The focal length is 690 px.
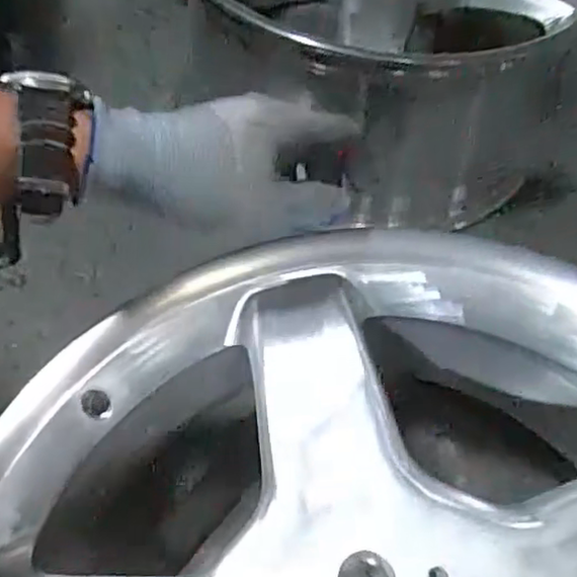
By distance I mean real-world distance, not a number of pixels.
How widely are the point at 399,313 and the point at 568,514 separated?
0.153 metres

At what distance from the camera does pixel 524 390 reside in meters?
0.510

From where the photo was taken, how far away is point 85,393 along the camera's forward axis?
41.3cm

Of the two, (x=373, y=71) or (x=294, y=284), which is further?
(x=373, y=71)

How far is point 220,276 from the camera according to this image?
430 millimetres

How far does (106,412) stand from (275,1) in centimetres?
55.3

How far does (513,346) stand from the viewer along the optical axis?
0.446 meters

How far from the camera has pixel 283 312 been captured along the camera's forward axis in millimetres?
423

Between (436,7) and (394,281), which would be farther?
(436,7)

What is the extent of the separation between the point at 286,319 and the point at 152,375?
9.3 cm

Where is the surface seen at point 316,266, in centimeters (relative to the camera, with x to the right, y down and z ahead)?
(1.7, -1.3, 43.3)

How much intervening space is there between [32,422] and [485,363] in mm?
309

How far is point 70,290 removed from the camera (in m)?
0.753

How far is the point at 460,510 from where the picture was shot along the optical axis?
37.5 cm

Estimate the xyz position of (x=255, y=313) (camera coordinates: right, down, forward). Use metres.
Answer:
(-0.021, 0.016, 0.427)

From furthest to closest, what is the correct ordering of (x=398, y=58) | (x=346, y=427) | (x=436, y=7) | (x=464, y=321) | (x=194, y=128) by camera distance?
(x=436, y=7) → (x=398, y=58) → (x=464, y=321) → (x=346, y=427) → (x=194, y=128)

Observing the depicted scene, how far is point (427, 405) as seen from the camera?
65.9cm

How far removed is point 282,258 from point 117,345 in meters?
0.116

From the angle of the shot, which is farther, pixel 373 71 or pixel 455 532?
pixel 373 71

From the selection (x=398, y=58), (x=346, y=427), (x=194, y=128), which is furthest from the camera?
(x=398, y=58)

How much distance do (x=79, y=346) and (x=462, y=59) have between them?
46.1 cm

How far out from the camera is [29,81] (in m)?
0.318

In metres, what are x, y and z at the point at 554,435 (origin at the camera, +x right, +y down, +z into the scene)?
(0.230, 0.128, 0.605)
